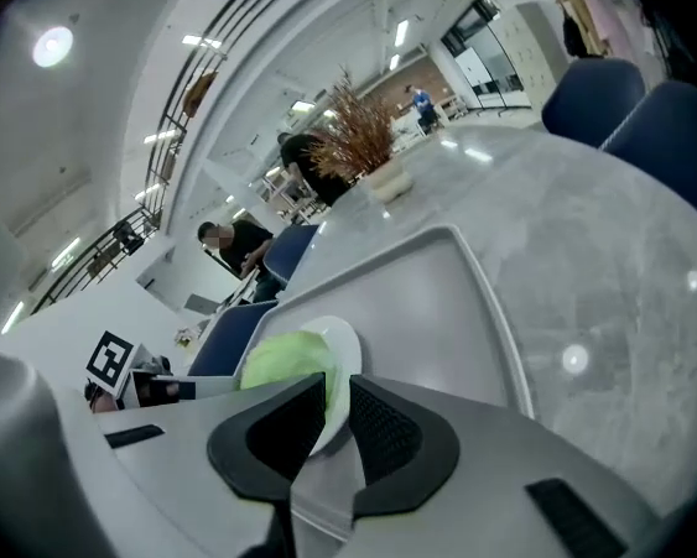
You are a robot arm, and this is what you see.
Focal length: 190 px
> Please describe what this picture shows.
A black-tipped gripper is positioned over a tray on a grey marbled table, with a white plate and a pale green leafy item on the tray, in a bright indoor space with people in the background.
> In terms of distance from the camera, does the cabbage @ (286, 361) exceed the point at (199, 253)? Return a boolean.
false
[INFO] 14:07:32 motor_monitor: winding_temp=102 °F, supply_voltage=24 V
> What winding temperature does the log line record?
102 °F
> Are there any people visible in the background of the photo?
Yes, there are.
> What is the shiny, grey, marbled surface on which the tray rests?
A tabletop.
